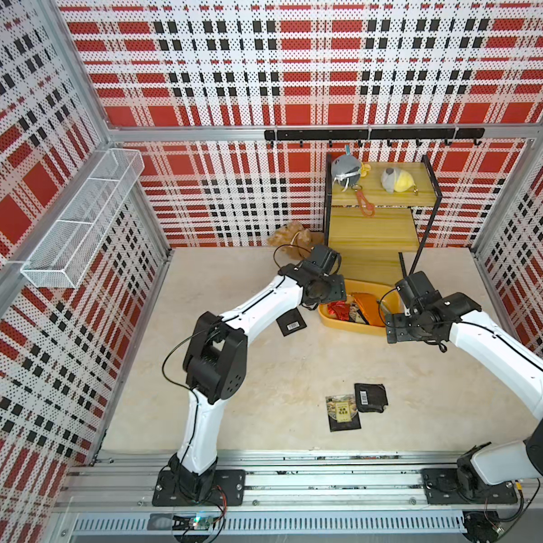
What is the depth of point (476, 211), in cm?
115.9
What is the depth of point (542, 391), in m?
0.441
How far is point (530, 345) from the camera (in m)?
1.002
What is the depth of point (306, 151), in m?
0.989
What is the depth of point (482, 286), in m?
1.135
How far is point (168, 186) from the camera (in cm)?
108.0
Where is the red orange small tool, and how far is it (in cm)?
(367, 208), 86.2 cm
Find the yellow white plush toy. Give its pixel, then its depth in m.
(393, 180), 0.866 m
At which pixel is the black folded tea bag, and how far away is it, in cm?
(370, 397), 88.5 cm
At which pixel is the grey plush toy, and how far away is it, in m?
(345, 168), 0.870 m
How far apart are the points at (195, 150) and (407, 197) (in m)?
0.629
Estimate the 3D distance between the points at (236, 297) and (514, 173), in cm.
96.3
